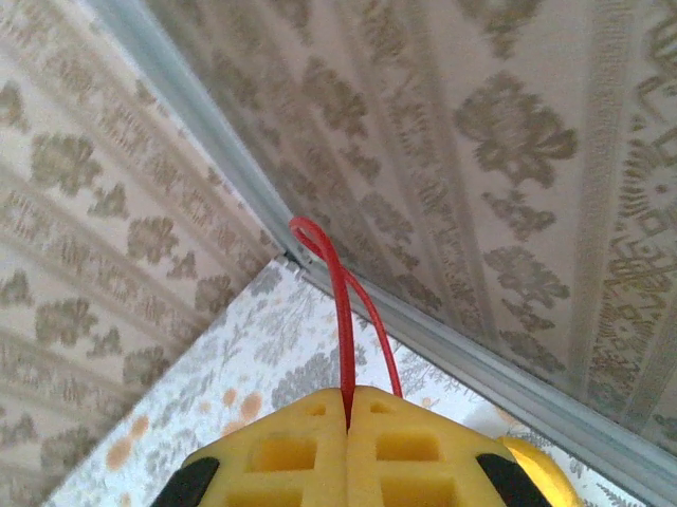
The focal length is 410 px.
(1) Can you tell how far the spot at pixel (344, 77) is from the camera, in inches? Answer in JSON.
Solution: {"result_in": 10.8}
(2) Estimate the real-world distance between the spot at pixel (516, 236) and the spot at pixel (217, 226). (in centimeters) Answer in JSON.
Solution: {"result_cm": 43.4}
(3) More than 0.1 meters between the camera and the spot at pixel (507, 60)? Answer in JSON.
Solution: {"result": true}
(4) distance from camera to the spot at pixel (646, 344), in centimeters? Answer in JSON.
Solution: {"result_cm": 27.1}
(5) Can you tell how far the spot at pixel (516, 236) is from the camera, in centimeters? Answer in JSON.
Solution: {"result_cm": 27.8}
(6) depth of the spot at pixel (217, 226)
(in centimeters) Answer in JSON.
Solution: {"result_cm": 59.4}
